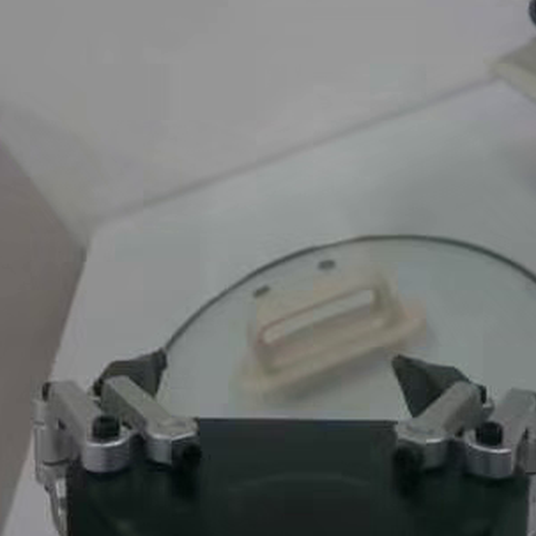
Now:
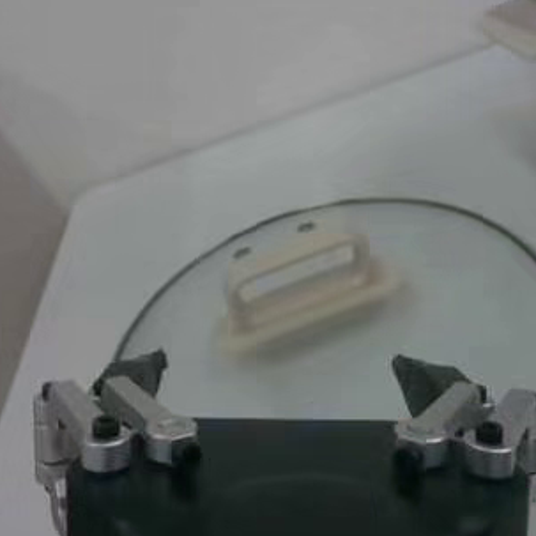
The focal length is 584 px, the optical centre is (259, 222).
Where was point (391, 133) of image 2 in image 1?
[406, 168]
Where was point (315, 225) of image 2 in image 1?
[336, 264]
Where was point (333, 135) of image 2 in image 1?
[348, 169]
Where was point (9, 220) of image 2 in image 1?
[28, 253]
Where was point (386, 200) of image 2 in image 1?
[403, 237]
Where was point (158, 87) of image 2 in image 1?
[175, 123]
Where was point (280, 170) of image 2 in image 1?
[296, 205]
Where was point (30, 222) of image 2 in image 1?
[49, 255]
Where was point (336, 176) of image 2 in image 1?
[353, 211]
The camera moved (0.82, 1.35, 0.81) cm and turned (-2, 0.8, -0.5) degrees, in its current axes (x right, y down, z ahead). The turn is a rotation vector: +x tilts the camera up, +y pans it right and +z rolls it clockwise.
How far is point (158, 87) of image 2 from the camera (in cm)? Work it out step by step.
Same point in image 1: (175, 123)
Lens distortion: small
With the camera's turn undone = (175, 123) rotated by (2, -0.8, 0.5) degrees = (167, 101)
Parallax in y = 101 - 87 = 14 px
Pixels from centre = 101 - 222 = -121 px
Depth = (focal length * move down - pixels from centre * move ahead) / parallax = (584 * 1.35 - (-121) * 0.81) / 14 = (788.4 - (-98.01)) / 14 = 886.41 / 14 = 63.3 cm
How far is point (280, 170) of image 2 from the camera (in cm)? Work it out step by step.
Same point in image 1: (296, 205)
Lens distortion: small
With the camera's turn undone = (296, 205) rotated by (2, -0.8, 0.5) degrees = (288, 185)
Parallax in y = 185 - 170 = 15 px
Pixels from centre = 185 - 222 = -37 px
Depth = (focal length * move down - pixels from centre * move ahead) / parallax = (584 * 1.35 - (-37) * 0.81) / 15 = (788.4 - (-29.97)) / 15 = 818.37 / 15 = 54.6 cm
